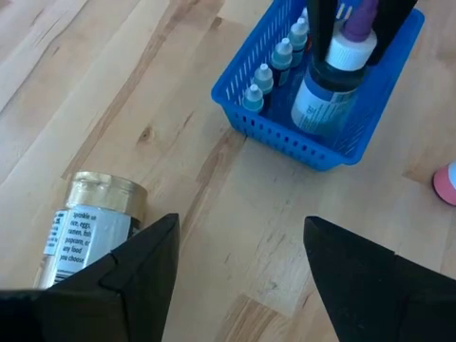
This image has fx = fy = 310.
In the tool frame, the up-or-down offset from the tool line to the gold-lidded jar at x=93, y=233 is 4.4 cm down.
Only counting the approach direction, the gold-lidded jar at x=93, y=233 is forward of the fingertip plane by 7.0 cm.
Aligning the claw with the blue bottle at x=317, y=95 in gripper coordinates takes 5.6 cm right and 3.5 cm up.
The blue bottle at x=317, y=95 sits 12.5 cm from the gripper's fingertips.
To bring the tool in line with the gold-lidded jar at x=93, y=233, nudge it left.
